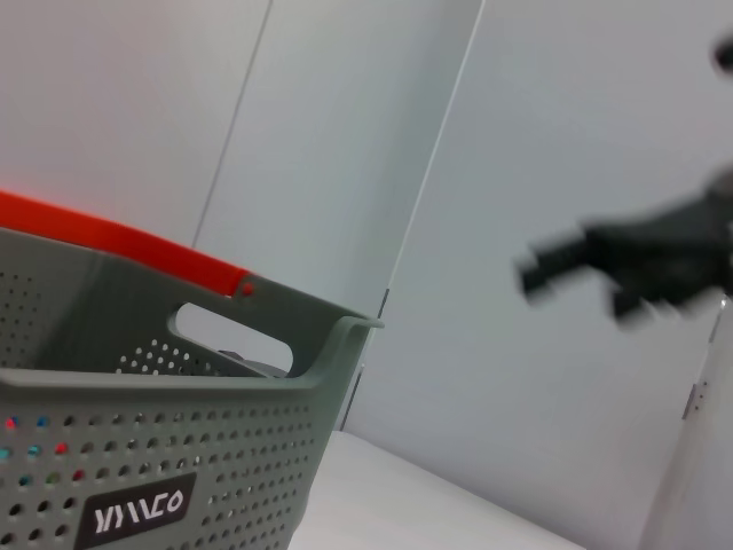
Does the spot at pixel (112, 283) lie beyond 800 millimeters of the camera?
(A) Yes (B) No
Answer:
B
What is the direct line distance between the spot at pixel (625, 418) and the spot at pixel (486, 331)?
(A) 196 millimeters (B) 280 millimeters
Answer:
A
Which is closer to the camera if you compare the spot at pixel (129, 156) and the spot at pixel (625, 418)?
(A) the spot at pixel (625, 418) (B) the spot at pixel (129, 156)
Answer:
B
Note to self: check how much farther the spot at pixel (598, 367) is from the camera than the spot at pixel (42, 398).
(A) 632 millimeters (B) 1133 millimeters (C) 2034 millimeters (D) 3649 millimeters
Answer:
A
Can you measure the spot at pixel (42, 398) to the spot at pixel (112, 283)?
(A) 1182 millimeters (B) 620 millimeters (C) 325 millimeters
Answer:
C
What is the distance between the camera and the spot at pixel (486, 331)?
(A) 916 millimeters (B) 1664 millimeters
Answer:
A
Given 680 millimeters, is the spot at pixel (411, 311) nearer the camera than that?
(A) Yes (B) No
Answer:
B
